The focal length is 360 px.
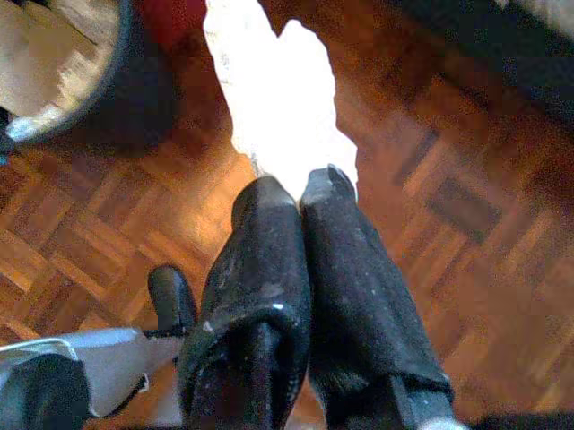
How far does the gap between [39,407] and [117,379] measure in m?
0.110

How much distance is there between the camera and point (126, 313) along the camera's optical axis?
0.686 m

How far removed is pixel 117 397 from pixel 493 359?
645mm

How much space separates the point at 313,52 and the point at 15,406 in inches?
12.52

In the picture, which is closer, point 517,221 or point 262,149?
point 262,149

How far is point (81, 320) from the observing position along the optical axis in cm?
69.3

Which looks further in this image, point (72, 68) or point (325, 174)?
point (72, 68)

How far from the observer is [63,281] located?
69.5 centimetres

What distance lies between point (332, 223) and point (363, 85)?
0.678 meters

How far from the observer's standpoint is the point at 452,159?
0.678m

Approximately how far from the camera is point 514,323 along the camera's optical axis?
0.676 m

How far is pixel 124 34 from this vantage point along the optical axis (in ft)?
1.276

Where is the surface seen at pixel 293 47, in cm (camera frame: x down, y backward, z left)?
(-4.9, -10.8, -0.2)

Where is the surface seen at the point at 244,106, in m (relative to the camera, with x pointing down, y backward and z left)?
(-0.028, -0.096, 0.011)

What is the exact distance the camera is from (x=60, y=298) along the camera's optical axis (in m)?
0.697

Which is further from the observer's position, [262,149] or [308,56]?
[308,56]

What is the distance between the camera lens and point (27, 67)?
19.01 inches

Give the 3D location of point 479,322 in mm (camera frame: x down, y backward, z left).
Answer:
(211, -679, -362)

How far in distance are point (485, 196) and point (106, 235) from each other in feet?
2.366

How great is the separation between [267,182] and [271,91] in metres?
0.033

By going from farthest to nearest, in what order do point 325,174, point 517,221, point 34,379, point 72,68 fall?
point 517,221
point 72,68
point 34,379
point 325,174

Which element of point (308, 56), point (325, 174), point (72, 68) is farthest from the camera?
point (72, 68)

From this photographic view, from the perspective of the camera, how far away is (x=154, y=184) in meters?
0.683
